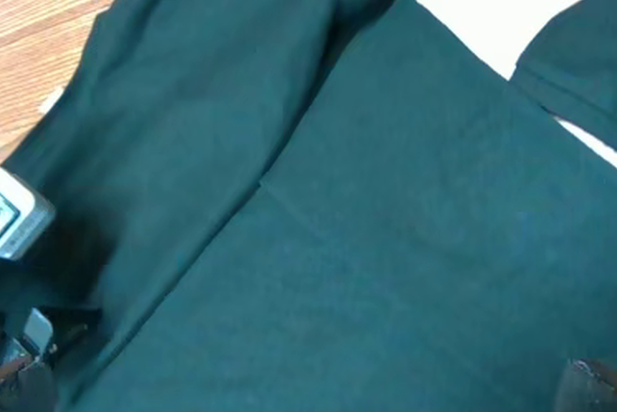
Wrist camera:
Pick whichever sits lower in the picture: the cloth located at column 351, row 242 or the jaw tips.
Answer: the jaw tips
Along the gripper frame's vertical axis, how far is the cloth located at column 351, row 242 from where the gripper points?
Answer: down by 3.9 in
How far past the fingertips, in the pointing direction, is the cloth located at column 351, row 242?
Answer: 8.8 in
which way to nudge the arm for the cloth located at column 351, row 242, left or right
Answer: right
